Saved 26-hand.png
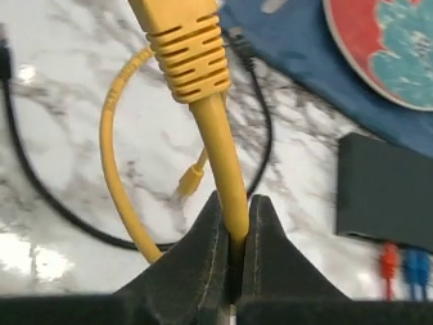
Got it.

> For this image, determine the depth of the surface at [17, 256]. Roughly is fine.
It's 358 millimetres away.
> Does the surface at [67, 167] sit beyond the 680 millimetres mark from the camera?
no
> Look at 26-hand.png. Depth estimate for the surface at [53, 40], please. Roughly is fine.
Roughly 414 millimetres from the viewpoint.
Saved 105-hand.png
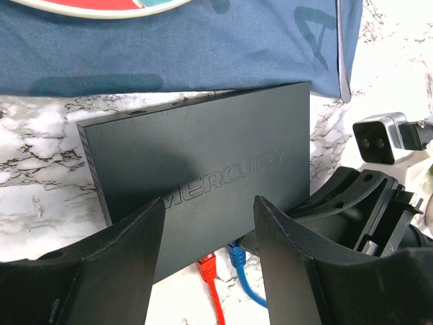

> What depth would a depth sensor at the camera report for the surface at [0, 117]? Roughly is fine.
124 millimetres, roughly.
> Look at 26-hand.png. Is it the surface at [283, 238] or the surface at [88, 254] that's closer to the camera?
The surface at [283, 238].
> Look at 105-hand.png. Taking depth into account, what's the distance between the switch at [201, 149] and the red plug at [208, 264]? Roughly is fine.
Around 88 millimetres.
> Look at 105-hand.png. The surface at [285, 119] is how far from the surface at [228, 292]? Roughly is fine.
I get 156 millimetres.
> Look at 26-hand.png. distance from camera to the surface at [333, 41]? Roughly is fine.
I'd estimate 524 millimetres.
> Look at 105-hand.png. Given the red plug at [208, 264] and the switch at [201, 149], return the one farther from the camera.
The red plug is farther.
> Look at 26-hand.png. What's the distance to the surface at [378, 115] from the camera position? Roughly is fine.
I'd say 517 millimetres.
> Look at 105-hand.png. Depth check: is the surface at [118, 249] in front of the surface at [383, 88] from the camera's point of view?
yes
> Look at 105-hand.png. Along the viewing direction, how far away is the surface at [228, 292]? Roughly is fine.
Roughly 237 millimetres.
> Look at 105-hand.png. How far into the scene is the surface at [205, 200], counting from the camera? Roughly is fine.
Its depth is about 169 millimetres.
